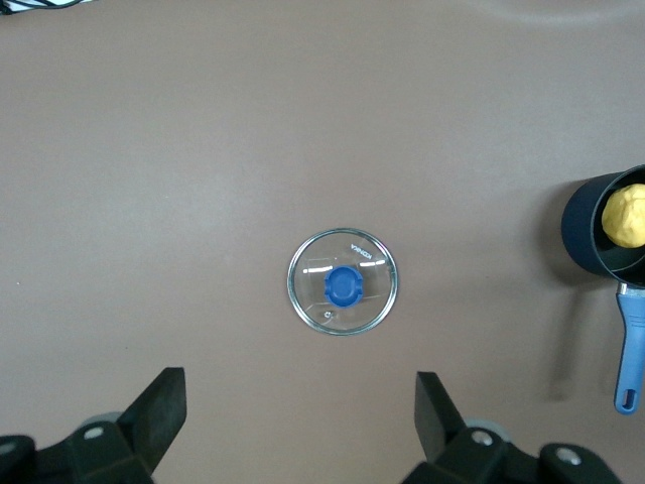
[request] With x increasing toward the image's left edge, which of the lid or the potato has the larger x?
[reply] The lid
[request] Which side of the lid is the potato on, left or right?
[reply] Right
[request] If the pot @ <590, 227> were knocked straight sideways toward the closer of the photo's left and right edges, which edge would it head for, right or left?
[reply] Right
